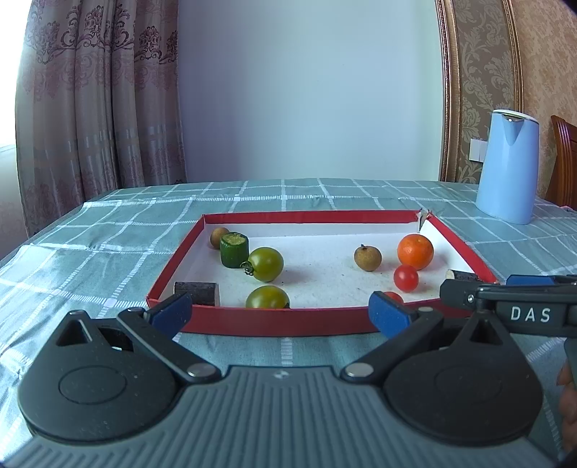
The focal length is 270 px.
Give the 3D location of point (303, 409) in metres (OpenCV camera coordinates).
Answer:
(0.005, 0.039, 0.048)

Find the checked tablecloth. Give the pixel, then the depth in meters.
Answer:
(108,259), 0.300 meters

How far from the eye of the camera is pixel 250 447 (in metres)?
0.037

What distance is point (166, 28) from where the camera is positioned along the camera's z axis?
3.187 feet

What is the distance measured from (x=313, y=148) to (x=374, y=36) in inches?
23.13

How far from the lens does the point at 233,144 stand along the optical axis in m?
1.211

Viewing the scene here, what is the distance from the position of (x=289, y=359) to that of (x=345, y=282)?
0.109 m

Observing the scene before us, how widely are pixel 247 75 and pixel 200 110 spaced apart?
288 millimetres

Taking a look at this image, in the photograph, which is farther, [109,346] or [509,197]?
[509,197]

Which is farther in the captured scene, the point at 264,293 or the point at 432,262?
the point at 432,262

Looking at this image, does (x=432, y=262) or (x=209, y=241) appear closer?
(x=432, y=262)

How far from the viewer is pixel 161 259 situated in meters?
0.308

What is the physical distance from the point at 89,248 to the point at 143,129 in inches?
36.68

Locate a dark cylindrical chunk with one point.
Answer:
(197, 292)

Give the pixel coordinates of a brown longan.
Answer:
[218, 237]

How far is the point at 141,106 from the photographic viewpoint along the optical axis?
1.000m

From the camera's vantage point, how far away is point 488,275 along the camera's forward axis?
0.206 metres

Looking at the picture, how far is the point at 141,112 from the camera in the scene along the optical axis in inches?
39.81

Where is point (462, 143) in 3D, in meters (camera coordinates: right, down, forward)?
(0.718, -0.339, 0.851)

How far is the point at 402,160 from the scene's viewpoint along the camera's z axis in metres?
1.049
